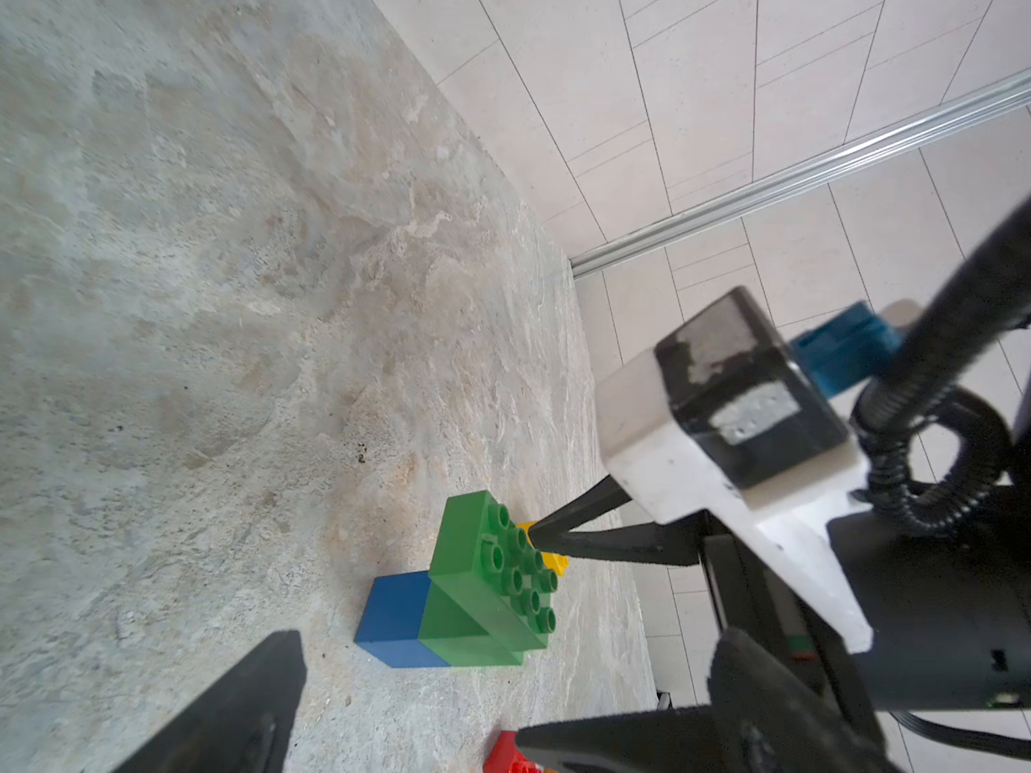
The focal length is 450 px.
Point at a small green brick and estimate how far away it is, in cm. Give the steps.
Position in the image: (490, 571)
Endpoints: (441, 521), (554, 622)
Size in pixels = √((554 - 441)² + (622 - 521)²) = 152 px
Actual size ≈ 5.9 cm
Distance = focal length · actual size / size in pixels = 450 · 5.9 / 152 = 17.5 cm
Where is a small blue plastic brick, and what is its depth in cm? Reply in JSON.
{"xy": [386, 636], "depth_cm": 20.3}
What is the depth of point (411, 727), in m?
0.23
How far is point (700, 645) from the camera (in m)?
0.70
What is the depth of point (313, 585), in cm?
19.8
